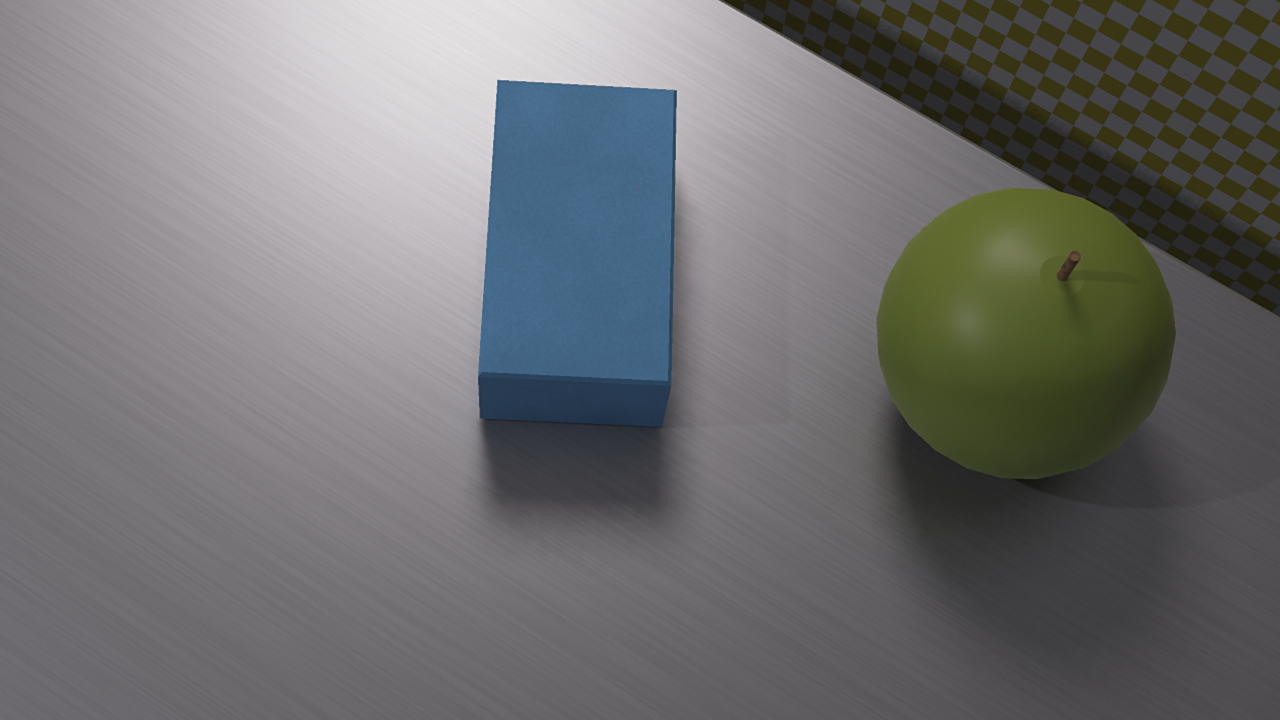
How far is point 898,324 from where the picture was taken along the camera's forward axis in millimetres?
406

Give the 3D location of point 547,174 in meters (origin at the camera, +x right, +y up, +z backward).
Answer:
(-0.023, 0.045, -0.431)

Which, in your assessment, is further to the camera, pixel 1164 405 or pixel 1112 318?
pixel 1164 405

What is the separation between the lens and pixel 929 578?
1.406 feet

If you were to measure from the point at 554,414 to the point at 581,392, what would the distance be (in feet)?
0.055

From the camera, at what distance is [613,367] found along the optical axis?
0.413 metres

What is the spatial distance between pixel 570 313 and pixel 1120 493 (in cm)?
14.6

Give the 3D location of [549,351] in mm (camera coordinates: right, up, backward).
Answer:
(-21, 2, -413)

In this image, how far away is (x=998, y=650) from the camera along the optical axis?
0.423 m

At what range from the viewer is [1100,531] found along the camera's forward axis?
436mm

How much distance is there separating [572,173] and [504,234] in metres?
0.024

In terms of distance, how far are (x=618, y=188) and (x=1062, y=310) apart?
11.2cm

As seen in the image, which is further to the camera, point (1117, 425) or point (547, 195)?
point (547, 195)

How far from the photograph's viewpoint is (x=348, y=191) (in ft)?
1.503

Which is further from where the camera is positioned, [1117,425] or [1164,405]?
[1164,405]

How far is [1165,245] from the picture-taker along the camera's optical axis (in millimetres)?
935

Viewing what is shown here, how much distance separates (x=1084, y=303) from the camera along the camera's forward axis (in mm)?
389

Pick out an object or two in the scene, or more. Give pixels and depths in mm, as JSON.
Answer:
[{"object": "block", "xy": [579, 255], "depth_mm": 423}]
